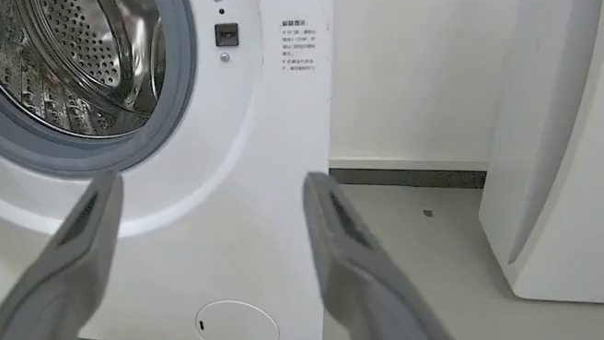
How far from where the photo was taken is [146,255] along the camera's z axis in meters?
0.549

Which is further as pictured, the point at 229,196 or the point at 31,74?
the point at 31,74

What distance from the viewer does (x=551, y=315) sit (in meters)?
0.774

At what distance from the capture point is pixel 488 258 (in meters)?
0.880

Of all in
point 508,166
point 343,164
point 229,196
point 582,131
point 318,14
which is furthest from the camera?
point 343,164

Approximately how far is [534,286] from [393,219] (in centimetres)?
27.5

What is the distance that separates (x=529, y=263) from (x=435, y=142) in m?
0.333

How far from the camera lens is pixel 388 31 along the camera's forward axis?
892mm

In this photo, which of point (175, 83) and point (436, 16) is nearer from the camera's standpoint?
point (175, 83)

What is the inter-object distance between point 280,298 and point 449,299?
34.5 cm

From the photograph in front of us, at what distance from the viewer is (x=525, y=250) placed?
0.748 metres

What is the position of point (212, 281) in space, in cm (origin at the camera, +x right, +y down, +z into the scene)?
(-11.3, 14.1, 56.7)

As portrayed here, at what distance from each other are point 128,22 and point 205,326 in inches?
21.65

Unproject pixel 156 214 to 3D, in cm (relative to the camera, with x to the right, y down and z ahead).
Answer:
(-17.6, 5.4, 53.2)

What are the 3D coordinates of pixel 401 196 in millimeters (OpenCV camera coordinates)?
(209, 56, 1048)

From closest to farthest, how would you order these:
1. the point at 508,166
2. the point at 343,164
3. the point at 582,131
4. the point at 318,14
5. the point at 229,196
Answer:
the point at 318,14 < the point at 229,196 < the point at 582,131 < the point at 508,166 < the point at 343,164

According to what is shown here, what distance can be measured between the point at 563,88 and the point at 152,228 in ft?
1.769

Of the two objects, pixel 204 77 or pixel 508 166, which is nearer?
pixel 204 77

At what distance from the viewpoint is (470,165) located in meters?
1.035

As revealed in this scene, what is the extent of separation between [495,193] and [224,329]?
0.515m

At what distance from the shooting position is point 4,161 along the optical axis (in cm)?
51.0

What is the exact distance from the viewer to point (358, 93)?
0.955 m

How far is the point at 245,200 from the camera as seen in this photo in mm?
501
